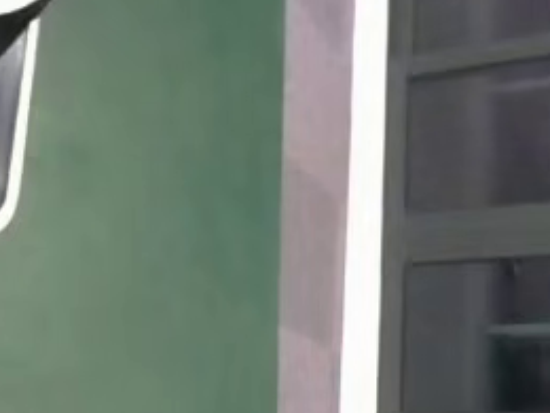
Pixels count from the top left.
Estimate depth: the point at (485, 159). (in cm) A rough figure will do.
266 centimeters
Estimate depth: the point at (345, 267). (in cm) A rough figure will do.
245 centimeters
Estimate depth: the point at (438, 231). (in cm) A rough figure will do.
260 centimeters
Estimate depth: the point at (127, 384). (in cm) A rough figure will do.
51 centimeters
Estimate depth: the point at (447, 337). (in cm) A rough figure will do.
259 centimeters
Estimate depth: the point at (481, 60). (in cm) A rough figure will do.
264 centimeters
